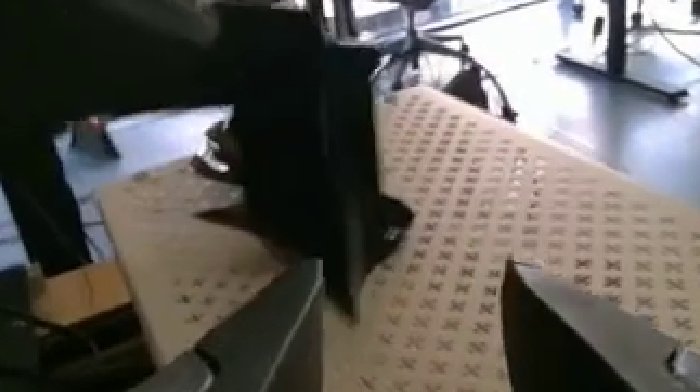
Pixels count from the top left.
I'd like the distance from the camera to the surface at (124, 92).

17.6 cm

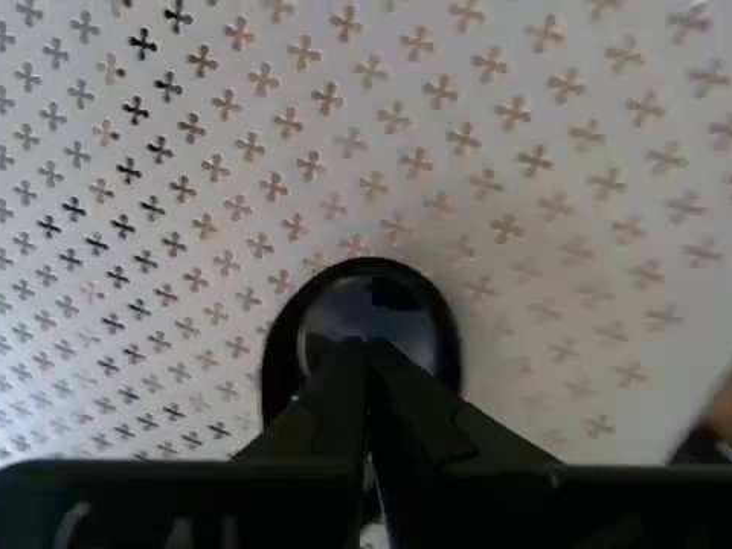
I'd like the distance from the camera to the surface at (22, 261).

13.9 cm

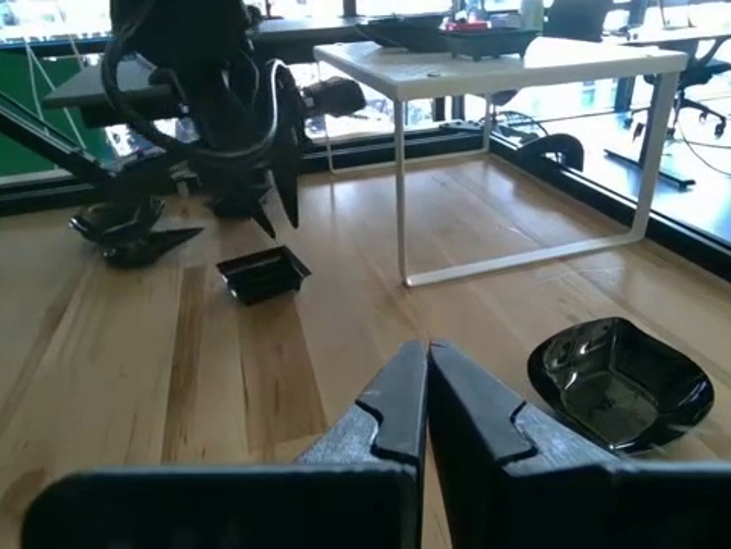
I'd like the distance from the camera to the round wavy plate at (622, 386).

26.9 cm

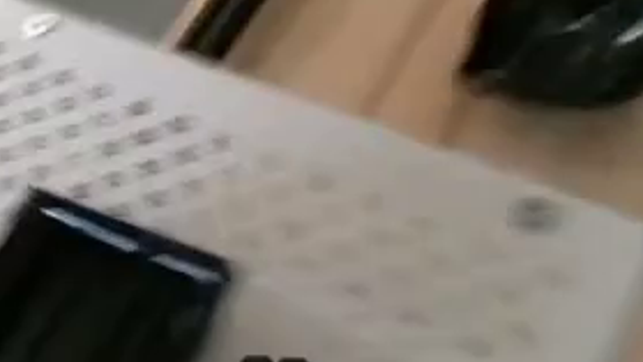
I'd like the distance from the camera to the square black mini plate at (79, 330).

17.9 cm

